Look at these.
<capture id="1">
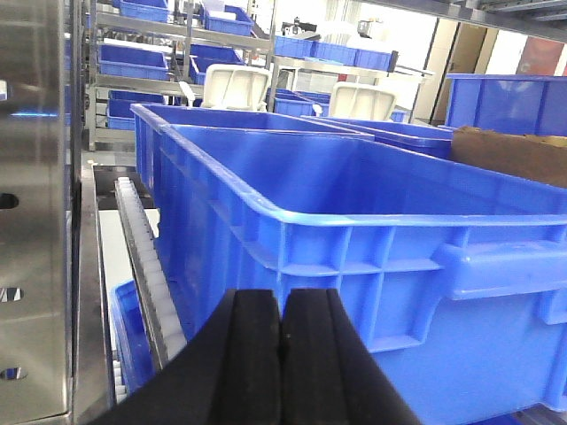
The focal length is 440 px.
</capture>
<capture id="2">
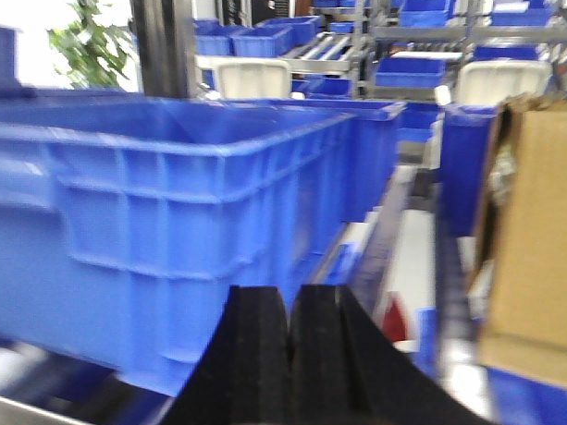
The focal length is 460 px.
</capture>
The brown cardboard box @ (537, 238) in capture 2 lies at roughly thirty centimetres from the camera.
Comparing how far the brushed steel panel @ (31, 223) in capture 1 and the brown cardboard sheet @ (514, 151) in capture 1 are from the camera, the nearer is the brushed steel panel.
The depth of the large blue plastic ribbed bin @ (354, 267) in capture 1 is twenty-three centimetres.
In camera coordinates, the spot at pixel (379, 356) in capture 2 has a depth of nine centimetres.
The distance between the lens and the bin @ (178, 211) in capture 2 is twenty-six centimetres.
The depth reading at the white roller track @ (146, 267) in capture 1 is fifty-two centimetres.
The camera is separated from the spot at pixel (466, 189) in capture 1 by forty-eight centimetres.
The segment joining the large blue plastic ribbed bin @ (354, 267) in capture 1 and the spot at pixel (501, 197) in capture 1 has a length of twenty-nine centimetres.
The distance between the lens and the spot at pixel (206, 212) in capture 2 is twenty-six centimetres.
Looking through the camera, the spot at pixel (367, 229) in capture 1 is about twenty-two centimetres away.
